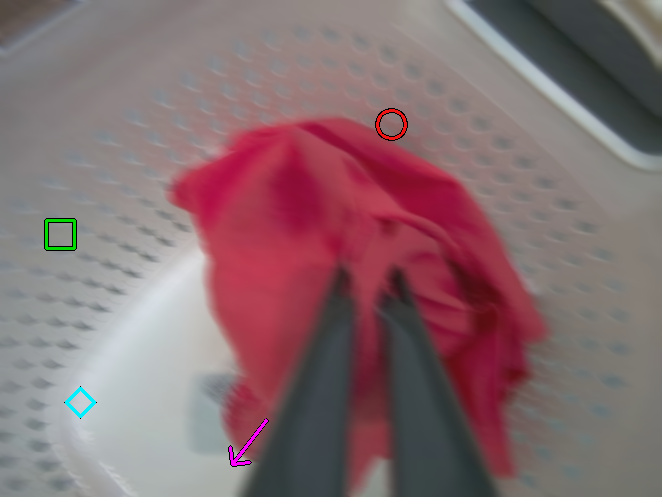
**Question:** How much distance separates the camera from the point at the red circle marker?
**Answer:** Roughly 0.172m.

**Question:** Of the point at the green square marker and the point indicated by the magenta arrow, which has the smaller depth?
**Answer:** The point at the green square marker.

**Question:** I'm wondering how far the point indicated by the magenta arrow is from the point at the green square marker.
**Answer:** Roughly 0.161m.

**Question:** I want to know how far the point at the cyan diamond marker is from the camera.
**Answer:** Roughly 0.197m.

